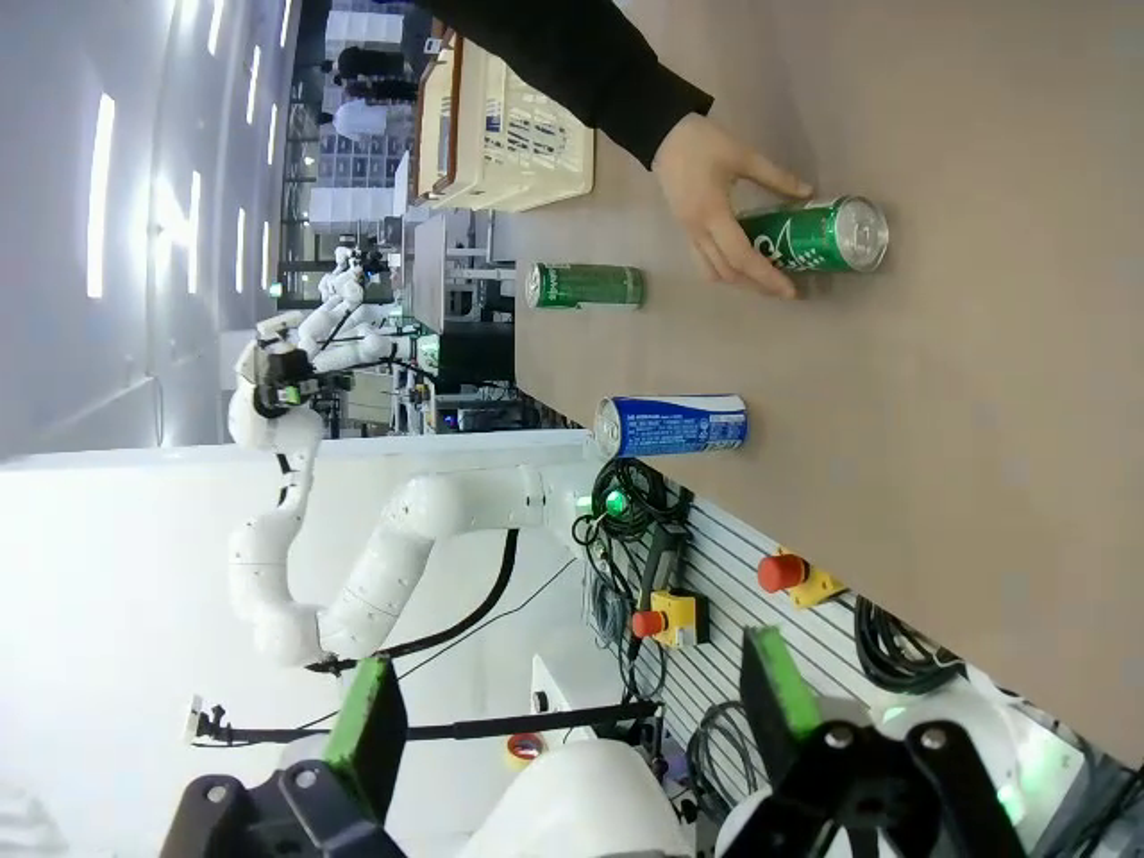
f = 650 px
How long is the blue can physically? In real life, the blue can is about 13.9 centimetres long.
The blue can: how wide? The span of the blue can from edge to edge is 5.1 centimetres.
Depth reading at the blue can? The blue can has a depth from the camera of 54.4 centimetres.
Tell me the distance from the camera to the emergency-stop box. Seen from the camera, the emergency-stop box lies at a depth of 60.2 centimetres.
